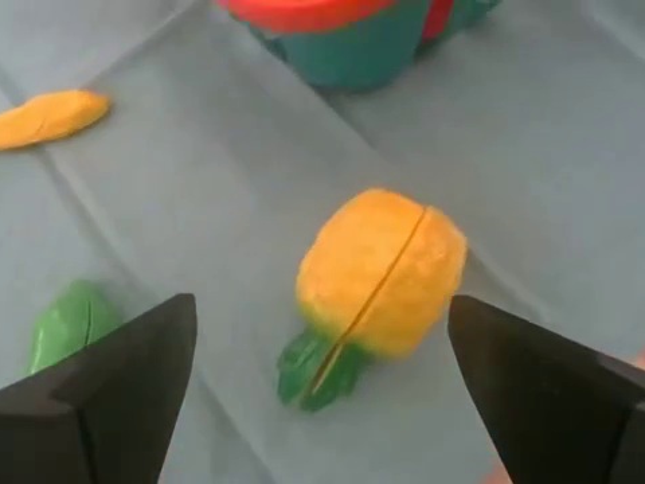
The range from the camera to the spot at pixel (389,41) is one hundred fifty-nine millimetres.
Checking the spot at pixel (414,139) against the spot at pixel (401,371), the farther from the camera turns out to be the spot at pixel (414,139).
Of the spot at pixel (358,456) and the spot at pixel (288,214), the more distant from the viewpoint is the spot at pixel (288,214).
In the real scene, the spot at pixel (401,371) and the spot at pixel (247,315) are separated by sixty-one millimetres, point to point.
